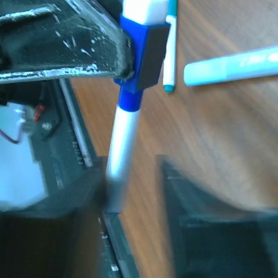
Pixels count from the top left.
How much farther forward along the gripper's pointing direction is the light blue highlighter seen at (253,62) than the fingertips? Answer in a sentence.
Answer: The remaining forward travel before the fingers are even with the light blue highlighter seen at (253,62) is 4.2 inches.
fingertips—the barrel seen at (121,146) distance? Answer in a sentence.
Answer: The straight-line distance between the gripper tips and the barrel seen at (121,146) is 1.9 inches.
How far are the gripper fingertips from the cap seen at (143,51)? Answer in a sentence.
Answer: The distance separating the cap seen at (143,51) from the fingertips is 3.3 inches.
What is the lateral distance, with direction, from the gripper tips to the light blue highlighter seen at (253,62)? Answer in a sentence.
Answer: The lateral move that lines the hand up with the light blue highlighter seen at (253,62) is 4.2 inches to the right.
